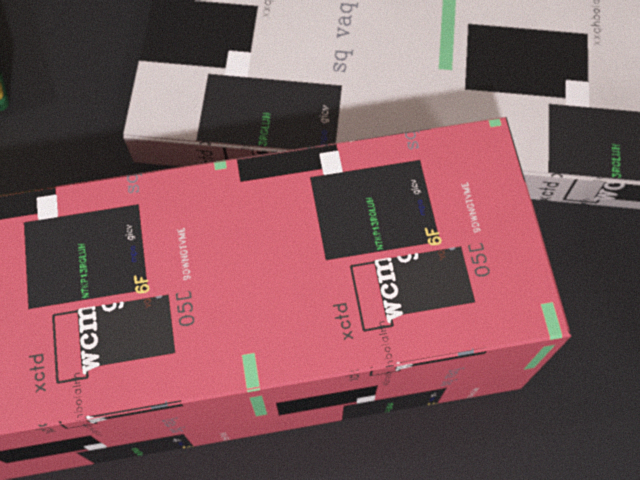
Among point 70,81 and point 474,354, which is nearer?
point 474,354

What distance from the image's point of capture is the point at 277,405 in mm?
268

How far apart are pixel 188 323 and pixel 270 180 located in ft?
0.167

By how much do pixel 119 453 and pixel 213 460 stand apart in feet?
0.107

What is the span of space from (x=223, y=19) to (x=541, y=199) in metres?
0.145

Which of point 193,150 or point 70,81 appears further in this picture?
point 70,81

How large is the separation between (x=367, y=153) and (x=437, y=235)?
3.4cm

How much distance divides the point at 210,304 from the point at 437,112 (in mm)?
130

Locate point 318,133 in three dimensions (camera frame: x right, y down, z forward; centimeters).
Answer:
(-0.1, -4.0, 33.1)

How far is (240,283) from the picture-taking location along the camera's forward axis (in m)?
0.256

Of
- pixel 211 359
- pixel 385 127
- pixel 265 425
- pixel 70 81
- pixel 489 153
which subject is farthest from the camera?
pixel 70 81

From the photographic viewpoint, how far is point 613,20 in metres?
0.350

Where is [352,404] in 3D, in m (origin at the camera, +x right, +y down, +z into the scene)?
(0.011, 0.054, 0.287)

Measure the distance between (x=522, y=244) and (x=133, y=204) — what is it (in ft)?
0.387

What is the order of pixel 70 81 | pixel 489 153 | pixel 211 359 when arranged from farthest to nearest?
pixel 70 81 → pixel 489 153 → pixel 211 359

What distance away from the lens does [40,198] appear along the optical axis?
26.7 centimetres

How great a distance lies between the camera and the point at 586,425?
310 mm

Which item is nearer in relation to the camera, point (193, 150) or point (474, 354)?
point (474, 354)

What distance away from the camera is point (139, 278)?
0.843ft

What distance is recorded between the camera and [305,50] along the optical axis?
34.5cm

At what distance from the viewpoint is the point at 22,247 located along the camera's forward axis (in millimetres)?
261

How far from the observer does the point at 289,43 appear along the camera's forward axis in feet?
1.135

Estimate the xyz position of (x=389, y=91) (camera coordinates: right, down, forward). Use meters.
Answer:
(0.027, -0.057, 0.338)
